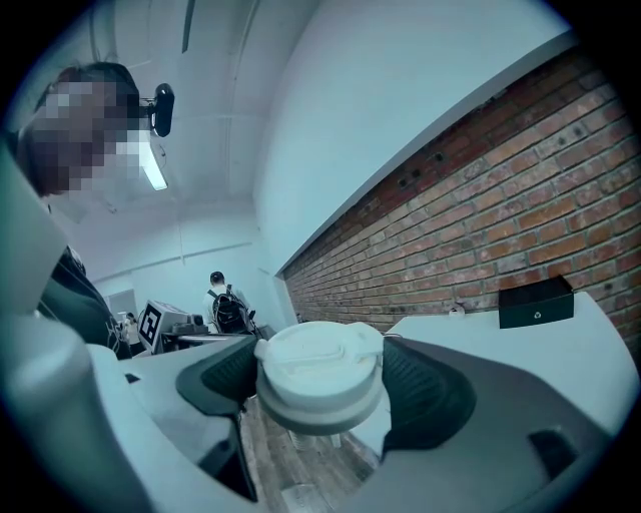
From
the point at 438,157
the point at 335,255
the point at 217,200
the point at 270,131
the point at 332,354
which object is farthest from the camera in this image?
the point at 217,200

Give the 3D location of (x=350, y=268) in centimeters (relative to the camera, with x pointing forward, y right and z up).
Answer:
(103.1, 20.8, -5.7)

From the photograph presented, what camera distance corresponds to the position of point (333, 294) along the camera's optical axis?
1293mm

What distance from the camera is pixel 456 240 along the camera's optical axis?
0.458 meters

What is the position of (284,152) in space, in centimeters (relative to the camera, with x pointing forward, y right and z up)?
(119.4, -32.1, 98.2)

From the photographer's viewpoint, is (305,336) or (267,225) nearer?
(305,336)

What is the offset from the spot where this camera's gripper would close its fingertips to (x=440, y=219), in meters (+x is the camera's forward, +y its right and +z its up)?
(0.390, 0.484, 0.212)

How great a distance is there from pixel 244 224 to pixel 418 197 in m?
2.654

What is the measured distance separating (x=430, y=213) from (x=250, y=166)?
8.204 feet

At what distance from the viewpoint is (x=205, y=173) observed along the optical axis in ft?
5.864

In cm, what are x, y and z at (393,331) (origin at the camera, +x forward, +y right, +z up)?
(61.8, 33.6, -32.8)

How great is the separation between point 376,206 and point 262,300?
221.5 centimetres

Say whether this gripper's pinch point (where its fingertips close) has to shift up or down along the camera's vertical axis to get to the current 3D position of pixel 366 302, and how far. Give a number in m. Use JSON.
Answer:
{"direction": "down", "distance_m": 0.228}

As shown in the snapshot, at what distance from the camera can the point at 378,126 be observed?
18.66 inches

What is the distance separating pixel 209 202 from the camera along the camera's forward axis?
2.260 metres

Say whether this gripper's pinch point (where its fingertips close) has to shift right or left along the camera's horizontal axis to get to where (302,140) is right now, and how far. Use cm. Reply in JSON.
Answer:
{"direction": "left", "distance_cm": 11.7}

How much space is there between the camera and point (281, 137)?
1.178m

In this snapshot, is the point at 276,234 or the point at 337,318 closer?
the point at 337,318

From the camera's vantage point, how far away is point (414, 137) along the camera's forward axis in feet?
1.255

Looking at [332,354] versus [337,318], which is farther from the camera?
[337,318]

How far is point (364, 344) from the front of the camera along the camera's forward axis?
0.085 m

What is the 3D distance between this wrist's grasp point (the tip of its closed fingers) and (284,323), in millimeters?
2557

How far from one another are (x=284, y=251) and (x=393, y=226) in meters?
1.253

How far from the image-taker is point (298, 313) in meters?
2.244

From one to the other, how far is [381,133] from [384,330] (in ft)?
3.394

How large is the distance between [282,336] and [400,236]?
72.5cm

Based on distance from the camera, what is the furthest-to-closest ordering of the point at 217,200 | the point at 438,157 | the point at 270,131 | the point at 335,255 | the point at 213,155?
the point at 217,200, the point at 213,155, the point at 270,131, the point at 335,255, the point at 438,157
